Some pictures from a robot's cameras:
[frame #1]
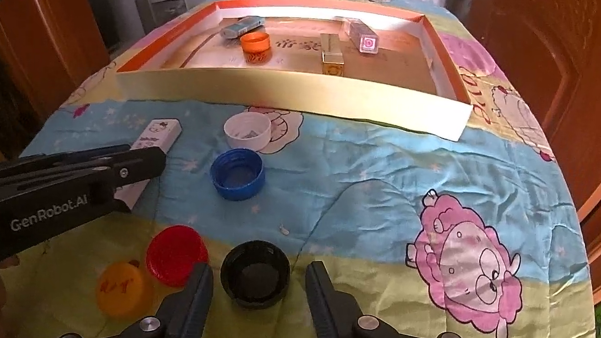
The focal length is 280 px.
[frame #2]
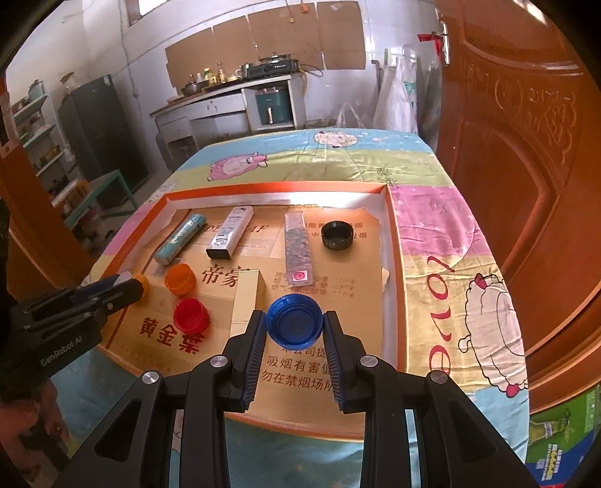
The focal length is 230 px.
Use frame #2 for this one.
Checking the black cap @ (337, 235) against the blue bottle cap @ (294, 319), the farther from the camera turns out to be the black cap.
